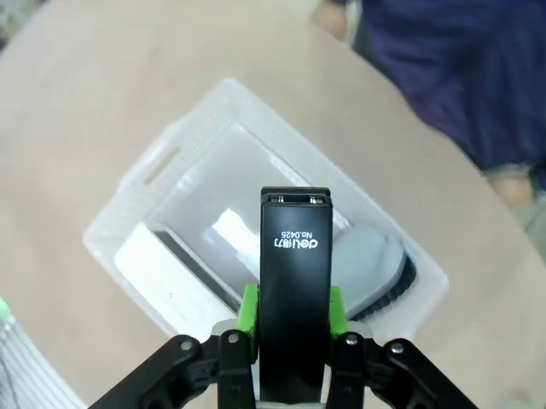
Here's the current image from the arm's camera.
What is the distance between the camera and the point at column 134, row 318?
around 32 cm
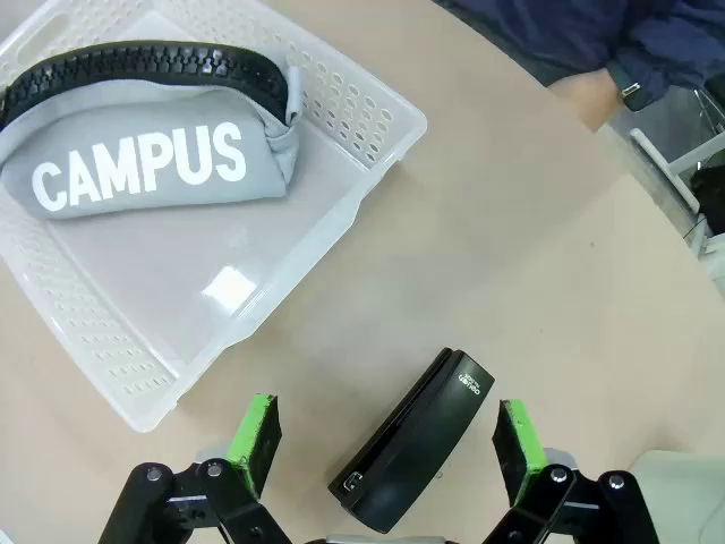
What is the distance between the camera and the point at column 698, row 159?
around 116 cm
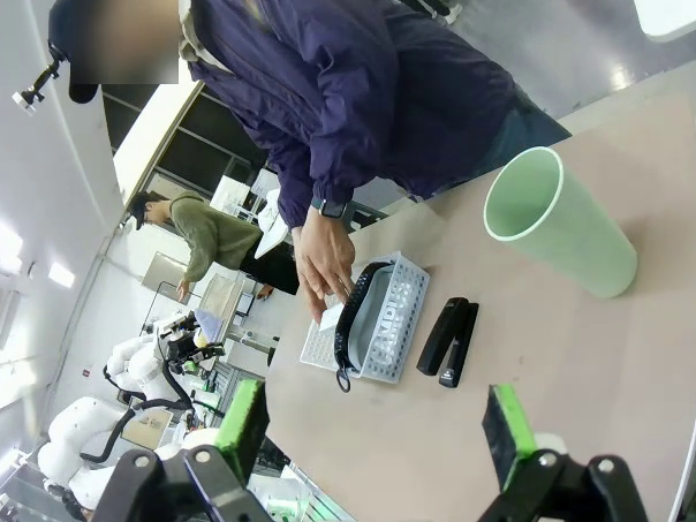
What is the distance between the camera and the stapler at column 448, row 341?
around 52 cm
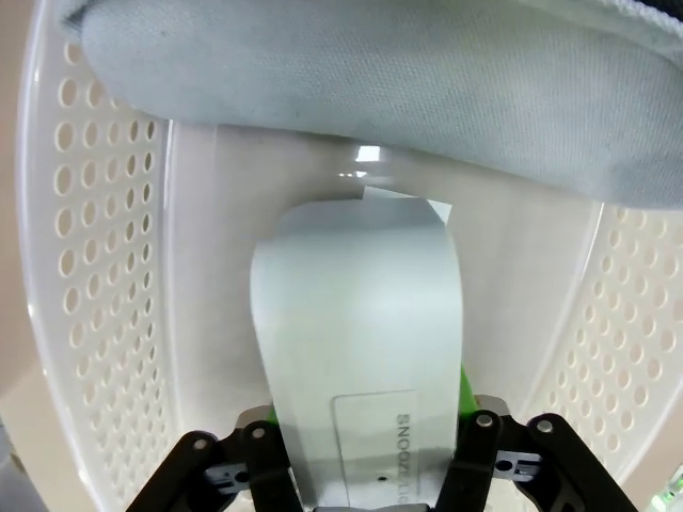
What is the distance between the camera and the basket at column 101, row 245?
around 12 cm
